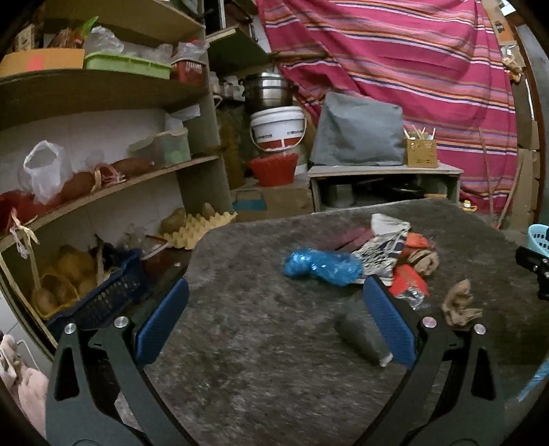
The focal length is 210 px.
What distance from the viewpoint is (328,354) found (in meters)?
0.193

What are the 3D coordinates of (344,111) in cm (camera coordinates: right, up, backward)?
(33.3, 51.4, -88.2)

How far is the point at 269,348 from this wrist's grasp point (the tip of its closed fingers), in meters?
0.144

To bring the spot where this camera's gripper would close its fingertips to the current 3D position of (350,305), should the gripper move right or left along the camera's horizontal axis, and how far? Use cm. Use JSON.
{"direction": "right", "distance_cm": 7.9}

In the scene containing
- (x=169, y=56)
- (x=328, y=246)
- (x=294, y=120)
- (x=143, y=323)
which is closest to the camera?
(x=143, y=323)

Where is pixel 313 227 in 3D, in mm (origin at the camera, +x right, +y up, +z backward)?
(93, -21, -497)

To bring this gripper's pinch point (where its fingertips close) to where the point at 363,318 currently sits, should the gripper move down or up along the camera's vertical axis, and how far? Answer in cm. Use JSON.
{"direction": "down", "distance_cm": 6.3}

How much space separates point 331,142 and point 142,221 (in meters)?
0.963

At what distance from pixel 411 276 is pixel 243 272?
0.281 meters

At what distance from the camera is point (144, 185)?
0.742 m

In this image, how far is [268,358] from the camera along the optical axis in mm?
201

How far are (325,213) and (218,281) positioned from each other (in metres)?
0.328

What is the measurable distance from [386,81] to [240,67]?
915 mm

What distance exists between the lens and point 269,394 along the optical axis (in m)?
0.157

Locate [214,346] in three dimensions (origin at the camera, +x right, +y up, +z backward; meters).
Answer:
(-0.074, -0.159, -0.222)

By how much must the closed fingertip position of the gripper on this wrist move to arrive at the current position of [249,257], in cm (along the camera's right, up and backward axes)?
(-5.0, -4.2, -28.9)

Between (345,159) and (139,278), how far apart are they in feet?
3.293

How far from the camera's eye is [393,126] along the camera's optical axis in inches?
31.66

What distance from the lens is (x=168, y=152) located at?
645 millimetres

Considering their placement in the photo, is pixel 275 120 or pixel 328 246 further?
pixel 275 120

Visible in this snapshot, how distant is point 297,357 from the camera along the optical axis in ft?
0.650

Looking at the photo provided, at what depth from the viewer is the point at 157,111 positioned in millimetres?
755

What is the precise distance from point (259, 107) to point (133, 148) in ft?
2.246

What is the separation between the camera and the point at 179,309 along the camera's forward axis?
91 mm

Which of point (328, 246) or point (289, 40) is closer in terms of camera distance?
point (328, 246)

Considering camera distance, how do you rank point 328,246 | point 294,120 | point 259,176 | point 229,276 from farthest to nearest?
point 294,120, point 259,176, point 328,246, point 229,276
